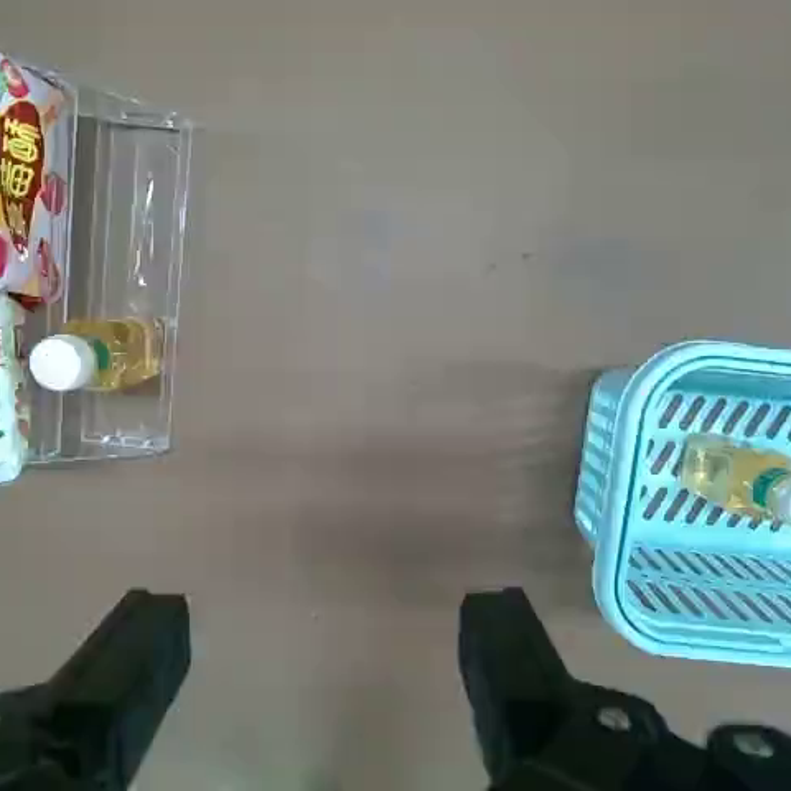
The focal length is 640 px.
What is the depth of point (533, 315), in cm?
61.5
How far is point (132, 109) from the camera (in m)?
0.58
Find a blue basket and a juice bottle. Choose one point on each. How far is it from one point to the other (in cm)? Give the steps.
Blue basket: pixel (699, 580), depth ≈ 56.4 cm
Juice bottle: pixel (753, 482), depth ≈ 52.0 cm
Offset across the image ≈ 9.6 cm
Depth offset = 56.4 - 52.0 = 4.4 cm
Distance = sqrt(offset across the image^2 + depth offset^2) = sqrt(9.6^2 + 4.4^2) = 10.6 cm
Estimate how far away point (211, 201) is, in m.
0.60
